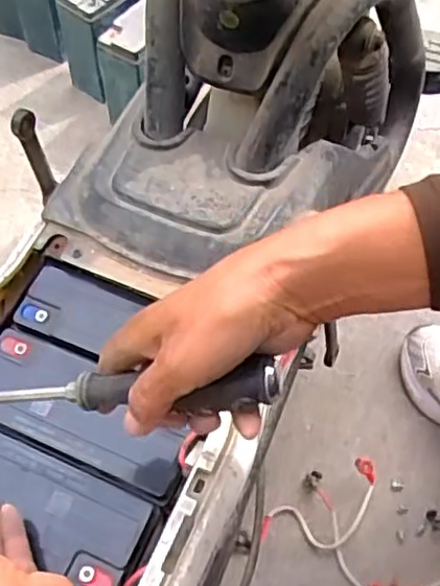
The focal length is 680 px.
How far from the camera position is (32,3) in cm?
106.2

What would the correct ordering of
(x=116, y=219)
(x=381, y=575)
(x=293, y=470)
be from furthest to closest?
(x=293, y=470) > (x=381, y=575) > (x=116, y=219)

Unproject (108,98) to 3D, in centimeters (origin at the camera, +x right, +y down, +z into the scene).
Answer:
(-16.9, -29.4, 102.9)

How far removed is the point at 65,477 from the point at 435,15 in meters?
1.151

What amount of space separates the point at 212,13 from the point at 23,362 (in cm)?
30.4

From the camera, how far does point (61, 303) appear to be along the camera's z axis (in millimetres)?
555

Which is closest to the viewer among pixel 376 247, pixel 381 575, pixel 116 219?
pixel 376 247

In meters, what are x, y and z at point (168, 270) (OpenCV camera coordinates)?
(-0.041, -0.018, 0.539)

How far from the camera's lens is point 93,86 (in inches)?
42.01

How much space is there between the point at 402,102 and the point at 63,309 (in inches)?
16.33

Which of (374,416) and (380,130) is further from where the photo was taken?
(374,416)

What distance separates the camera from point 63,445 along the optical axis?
0.497 metres

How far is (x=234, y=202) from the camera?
54.6 cm

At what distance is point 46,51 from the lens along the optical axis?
1161 millimetres

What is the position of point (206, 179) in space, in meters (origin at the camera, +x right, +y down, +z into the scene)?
(-0.011, -0.093, 0.558)

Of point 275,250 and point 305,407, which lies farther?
point 305,407

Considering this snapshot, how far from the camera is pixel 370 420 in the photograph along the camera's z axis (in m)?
0.827

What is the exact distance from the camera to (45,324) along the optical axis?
0.545 metres

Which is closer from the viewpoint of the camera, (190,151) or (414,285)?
(414,285)

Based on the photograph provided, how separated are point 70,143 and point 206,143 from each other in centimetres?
54.1

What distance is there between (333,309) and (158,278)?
0.231 meters

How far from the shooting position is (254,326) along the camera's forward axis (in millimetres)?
323

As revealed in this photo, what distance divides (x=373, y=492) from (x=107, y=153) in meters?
0.483
